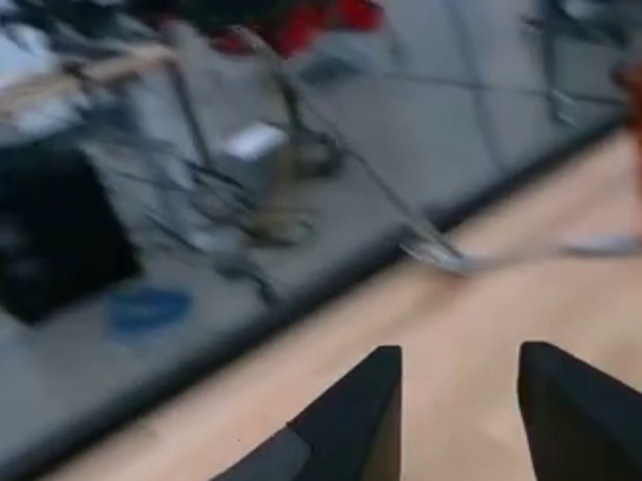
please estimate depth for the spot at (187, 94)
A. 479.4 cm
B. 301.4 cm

B

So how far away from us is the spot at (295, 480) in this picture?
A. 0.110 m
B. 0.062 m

B

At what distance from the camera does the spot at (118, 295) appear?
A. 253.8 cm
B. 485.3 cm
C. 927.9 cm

A

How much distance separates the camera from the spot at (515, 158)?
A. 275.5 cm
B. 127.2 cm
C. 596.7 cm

A

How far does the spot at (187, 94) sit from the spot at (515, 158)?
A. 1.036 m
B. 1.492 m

B

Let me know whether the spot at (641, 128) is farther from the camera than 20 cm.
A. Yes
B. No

A

